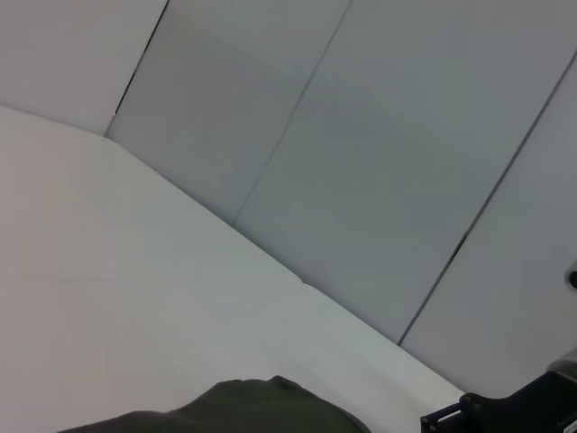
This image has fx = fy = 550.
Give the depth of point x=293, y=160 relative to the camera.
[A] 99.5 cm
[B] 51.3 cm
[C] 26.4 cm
[A]
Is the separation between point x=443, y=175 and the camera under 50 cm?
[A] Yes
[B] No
[B]
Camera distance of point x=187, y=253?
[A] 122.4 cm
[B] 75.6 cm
[B]
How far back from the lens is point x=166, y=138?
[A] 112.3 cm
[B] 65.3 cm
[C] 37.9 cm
[A]
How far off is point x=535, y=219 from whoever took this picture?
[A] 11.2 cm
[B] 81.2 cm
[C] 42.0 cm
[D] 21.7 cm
[B]
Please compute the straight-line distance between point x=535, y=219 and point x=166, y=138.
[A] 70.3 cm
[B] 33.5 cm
[A]
